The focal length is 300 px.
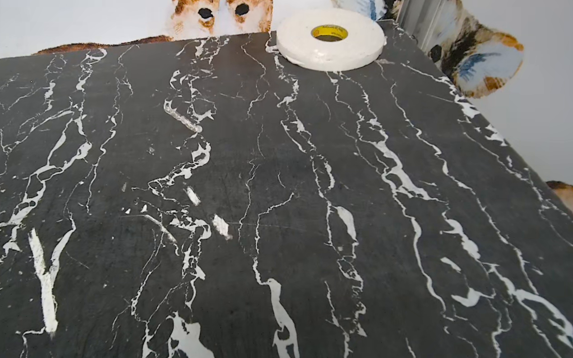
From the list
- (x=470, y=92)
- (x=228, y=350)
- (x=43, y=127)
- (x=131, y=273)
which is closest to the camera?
(x=228, y=350)

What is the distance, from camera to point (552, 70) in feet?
1.015

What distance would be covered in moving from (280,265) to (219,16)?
335mm

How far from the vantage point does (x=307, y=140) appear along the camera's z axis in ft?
0.884

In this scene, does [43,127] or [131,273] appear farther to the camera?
[43,127]

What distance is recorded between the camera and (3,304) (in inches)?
6.00

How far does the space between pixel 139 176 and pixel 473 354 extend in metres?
0.239

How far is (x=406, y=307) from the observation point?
182 millimetres

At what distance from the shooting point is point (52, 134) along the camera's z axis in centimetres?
25.3

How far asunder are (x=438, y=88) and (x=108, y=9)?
38.4 cm

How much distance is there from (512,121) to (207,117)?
0.968 ft

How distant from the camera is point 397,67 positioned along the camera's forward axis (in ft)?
1.158

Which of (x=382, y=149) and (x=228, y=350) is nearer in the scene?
(x=228, y=350)

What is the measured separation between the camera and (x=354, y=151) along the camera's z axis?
0.866 feet

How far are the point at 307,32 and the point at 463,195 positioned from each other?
0.783 feet

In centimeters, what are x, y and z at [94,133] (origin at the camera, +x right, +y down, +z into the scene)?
(-17.8, -4.0, 25.8)

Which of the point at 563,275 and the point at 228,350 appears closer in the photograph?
the point at 228,350

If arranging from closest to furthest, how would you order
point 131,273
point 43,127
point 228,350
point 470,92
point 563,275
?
point 228,350 → point 131,273 → point 563,275 → point 43,127 → point 470,92

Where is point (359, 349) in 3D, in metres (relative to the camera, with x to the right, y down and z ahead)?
(0.038, 0.085, 0.163)

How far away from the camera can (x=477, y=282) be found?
0.643 ft

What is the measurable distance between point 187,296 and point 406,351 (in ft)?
0.405

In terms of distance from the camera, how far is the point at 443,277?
0.196 meters

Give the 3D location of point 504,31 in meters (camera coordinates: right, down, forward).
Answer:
(0.205, -0.130, 0.349)
